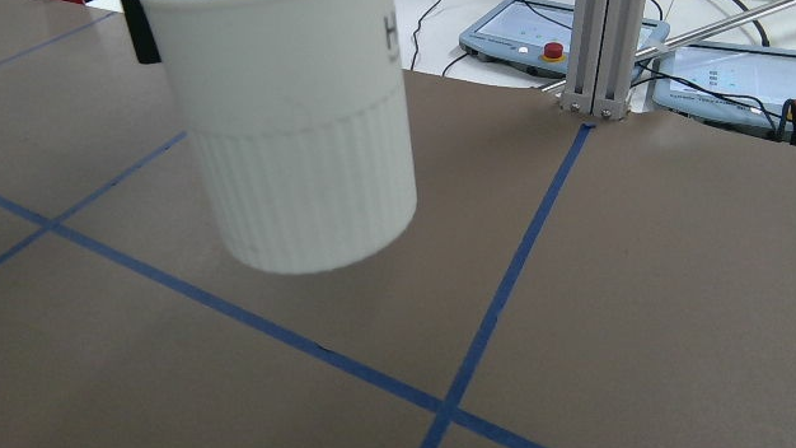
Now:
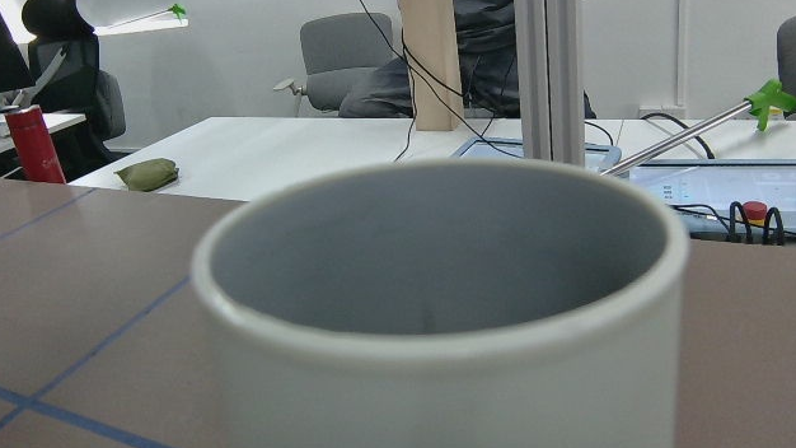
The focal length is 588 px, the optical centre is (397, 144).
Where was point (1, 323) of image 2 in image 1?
[23, 144]
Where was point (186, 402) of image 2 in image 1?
[204, 242]
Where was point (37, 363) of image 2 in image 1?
[59, 187]
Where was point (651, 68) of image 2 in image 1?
out of view
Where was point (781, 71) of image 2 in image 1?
out of view
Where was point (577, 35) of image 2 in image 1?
out of view
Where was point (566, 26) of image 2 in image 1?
out of view
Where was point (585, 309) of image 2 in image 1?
on the gripper
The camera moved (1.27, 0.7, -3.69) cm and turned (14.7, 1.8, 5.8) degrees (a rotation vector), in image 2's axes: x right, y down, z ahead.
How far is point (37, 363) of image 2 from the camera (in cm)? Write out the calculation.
Match in image 1: (59, 187)
Lens distortion: small
With the camera's turn undone = (59, 187) rotated by (-14.7, -1.8, -5.8) degrees = (26, 386)
Disparity in y = 386 - 363 = 23 px
Pixels from centre = 386 - 144 = 242 px
Depth = (focal length * move down - pixels from centre * move ahead) / disparity = (588 * 0.7 - 242 * (-3.69)) / 23 = (411.6 - (-892.98)) / 23 = 1304.58 / 23 = 56.7 cm
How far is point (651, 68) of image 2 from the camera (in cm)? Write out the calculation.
Match in image 1: out of view, so can't triangulate
Depth by eye ≈ 236.1 cm
